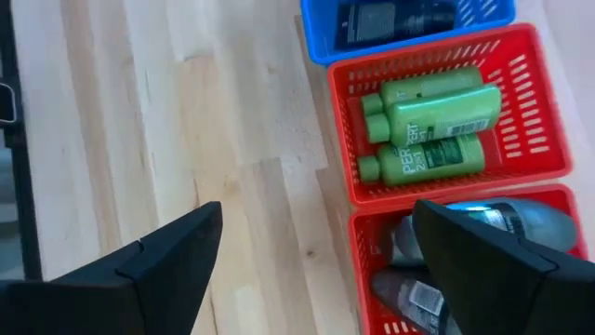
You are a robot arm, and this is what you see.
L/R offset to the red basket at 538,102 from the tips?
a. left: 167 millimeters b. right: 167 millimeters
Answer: b. right: 167 millimeters
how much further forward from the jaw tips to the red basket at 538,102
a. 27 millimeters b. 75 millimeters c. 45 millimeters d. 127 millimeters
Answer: d. 127 millimeters
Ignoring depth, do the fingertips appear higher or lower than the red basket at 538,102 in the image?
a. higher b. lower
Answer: b. lower
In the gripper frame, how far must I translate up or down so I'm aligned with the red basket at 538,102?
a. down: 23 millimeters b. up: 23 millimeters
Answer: b. up: 23 millimeters
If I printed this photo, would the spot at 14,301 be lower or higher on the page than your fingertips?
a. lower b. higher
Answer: a. lower
